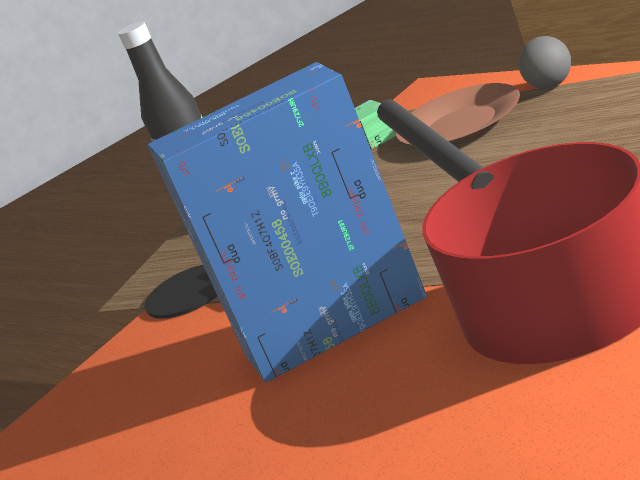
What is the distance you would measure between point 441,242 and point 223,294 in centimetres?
18.0

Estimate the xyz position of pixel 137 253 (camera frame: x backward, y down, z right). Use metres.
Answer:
(-3.566, 0.038, -0.509)

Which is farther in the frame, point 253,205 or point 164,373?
point 164,373

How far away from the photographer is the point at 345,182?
1.03 metres

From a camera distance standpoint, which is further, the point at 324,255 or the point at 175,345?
the point at 175,345

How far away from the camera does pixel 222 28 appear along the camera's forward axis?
4.70 metres

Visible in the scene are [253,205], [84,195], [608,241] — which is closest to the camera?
[608,241]

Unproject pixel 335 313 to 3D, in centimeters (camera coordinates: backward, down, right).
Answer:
(-106.3, 6.1, 1.3)

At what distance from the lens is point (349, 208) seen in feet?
3.41

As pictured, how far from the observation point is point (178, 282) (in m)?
1.29

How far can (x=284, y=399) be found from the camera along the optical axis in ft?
3.38

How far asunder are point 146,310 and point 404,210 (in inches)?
10.75

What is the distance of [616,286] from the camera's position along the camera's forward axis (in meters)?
0.91

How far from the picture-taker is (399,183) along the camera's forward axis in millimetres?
1319

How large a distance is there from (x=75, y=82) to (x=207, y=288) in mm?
3322

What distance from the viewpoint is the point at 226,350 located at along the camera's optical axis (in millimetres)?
1139

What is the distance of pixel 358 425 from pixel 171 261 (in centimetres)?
45.8
